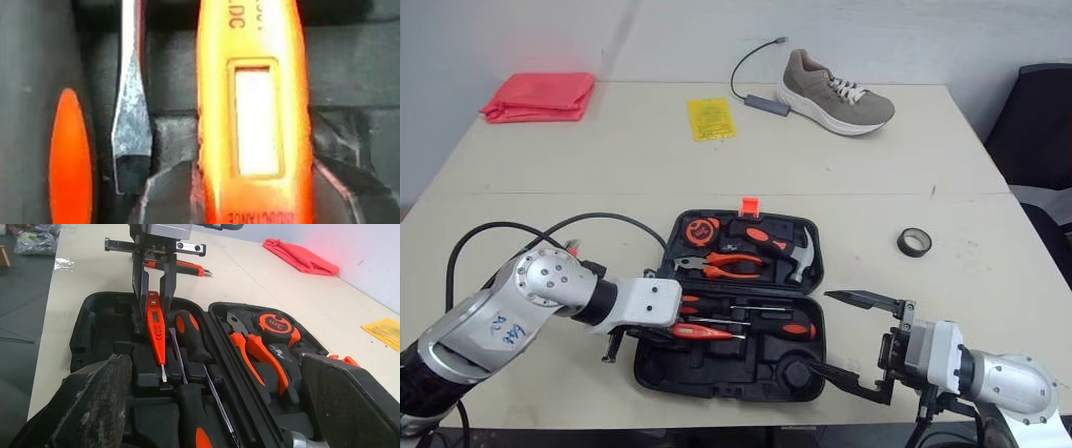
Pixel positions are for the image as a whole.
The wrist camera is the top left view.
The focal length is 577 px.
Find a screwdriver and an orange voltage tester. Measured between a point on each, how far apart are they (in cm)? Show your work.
Screwdriver: pixel (16, 194), depth ≈ 9.8 cm
Orange voltage tester: pixel (251, 18), depth ≈ 9.7 cm
Offset across the image ≈ 5.0 cm
Depth offset = 9.8 - 9.7 = 0.1 cm
Straight-line distance = √(offset across the image² + depth offset²) = √(5.0² + 0.1²) = 5.0 cm
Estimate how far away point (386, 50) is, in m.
0.123
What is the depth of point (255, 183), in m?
0.089
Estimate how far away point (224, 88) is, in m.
0.094
